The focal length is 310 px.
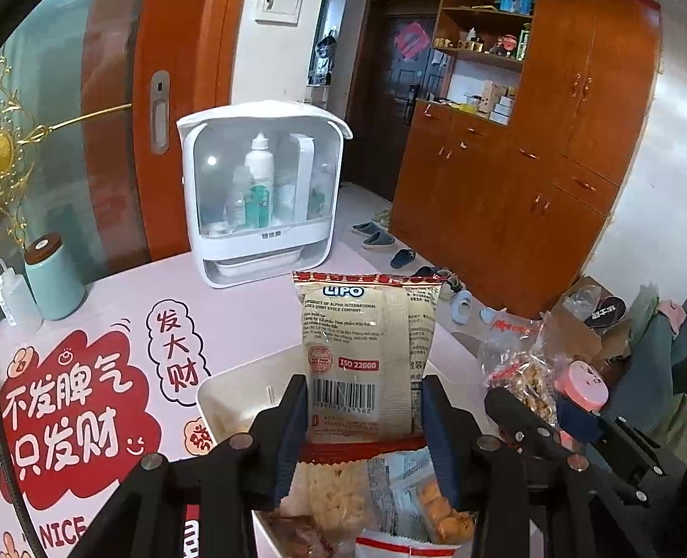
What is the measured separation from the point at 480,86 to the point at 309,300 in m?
2.27

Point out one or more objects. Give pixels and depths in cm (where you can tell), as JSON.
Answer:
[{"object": "rice-cracker pack", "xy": [335, 498], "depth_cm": 21.7}, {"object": "teal canister", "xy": [56, 276]}, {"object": "pink table", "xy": [126, 287], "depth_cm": 49.6}, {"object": "white bin", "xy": [222, 392], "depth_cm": 29.7}, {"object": "upright beige LIPO packet", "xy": [368, 347], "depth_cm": 11.7}]

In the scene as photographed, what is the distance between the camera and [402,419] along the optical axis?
111mm

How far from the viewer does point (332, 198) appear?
529mm

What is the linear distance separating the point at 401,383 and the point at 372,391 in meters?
0.01

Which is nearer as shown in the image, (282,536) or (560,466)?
(560,466)

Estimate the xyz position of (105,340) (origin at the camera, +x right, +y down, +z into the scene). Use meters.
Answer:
(-0.391, 0.089, 0.388)

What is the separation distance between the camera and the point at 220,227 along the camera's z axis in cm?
46.6

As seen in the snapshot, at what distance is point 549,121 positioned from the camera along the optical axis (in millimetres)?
1171

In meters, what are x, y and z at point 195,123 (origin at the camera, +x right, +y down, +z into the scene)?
(-0.212, -0.226, 0.365)

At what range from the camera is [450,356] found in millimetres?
465

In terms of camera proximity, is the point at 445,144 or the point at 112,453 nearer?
the point at 112,453

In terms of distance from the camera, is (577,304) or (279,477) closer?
(279,477)

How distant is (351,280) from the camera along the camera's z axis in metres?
0.12

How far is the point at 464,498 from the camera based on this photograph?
5.9 centimetres

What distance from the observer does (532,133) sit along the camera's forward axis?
127.4 cm

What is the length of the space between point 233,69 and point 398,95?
2.56 metres

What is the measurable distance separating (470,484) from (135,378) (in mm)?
446
